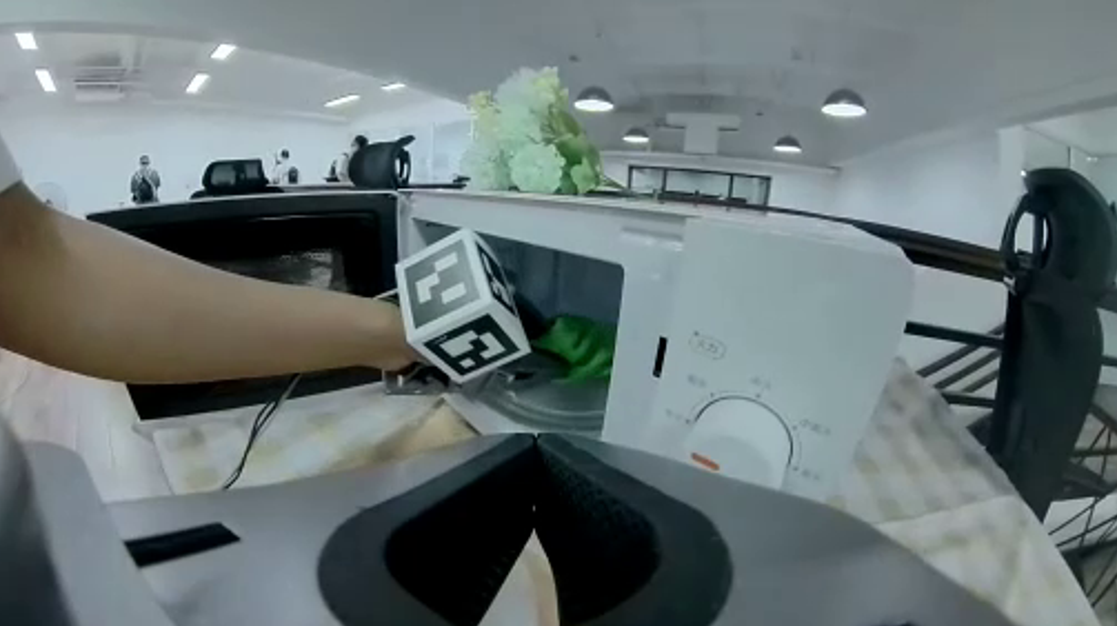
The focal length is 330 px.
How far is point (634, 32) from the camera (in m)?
3.847
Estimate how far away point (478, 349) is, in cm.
23.8
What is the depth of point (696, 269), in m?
0.121
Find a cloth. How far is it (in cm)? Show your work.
Position in the image: (580, 345)
Opposite edges: (569, 379), (578, 317)
Span in the image = sqrt((578 - 569)**2 + (379 - 317)**2) = 63 px
Real span ~ 6.9 cm
Depth = focal length * real span / span in the image = 330 * 6.9 / 63 = 36.1 cm
